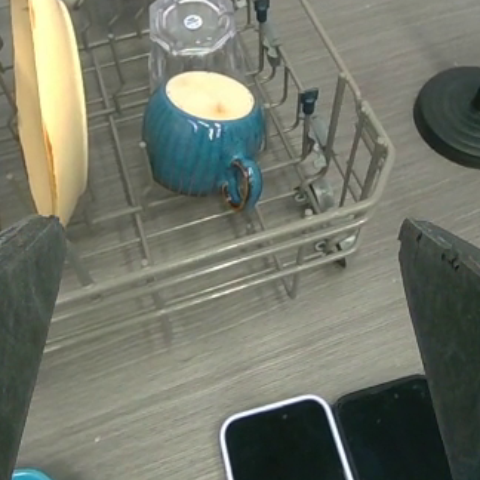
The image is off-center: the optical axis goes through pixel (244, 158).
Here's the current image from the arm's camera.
How is the phone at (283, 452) positioned relative to the camera? Give its x, y, z in inches, where the axes are x right, y down, z forward. -> (1.0, 7.3, 14.4)
